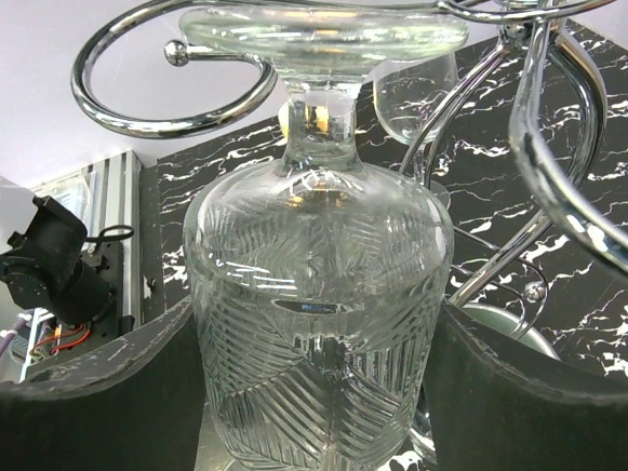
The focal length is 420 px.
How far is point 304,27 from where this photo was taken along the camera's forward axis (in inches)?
2.96

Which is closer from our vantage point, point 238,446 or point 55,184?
point 238,446

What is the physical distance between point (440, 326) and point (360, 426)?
33mm

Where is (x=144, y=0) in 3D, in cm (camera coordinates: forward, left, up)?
(57.2, 22.6, 31.4)

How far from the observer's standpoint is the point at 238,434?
4.37 inches

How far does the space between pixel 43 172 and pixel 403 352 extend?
2.550 feet

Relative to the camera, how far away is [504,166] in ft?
1.668

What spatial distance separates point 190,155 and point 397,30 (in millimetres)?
638

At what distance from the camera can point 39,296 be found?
41.7cm

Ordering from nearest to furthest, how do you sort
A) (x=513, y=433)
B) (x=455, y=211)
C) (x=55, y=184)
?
(x=513, y=433) < (x=455, y=211) < (x=55, y=184)

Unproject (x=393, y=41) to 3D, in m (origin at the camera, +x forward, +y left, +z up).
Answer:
(0.074, -0.014, 0.034)

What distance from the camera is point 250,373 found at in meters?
0.099

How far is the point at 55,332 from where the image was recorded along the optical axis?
0.499 m

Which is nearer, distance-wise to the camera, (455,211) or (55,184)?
(455,211)

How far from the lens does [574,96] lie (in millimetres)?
560

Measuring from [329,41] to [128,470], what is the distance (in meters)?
0.085

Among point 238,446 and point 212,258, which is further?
point 238,446

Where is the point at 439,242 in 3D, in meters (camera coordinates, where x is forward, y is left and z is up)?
(0.100, -0.030, -0.002)

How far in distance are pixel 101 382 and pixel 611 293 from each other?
0.438 meters

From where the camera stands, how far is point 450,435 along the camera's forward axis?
10.3 centimetres

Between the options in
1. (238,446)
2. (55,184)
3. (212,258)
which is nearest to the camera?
(212,258)

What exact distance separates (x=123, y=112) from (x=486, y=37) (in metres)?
0.606

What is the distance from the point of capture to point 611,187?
1.489ft
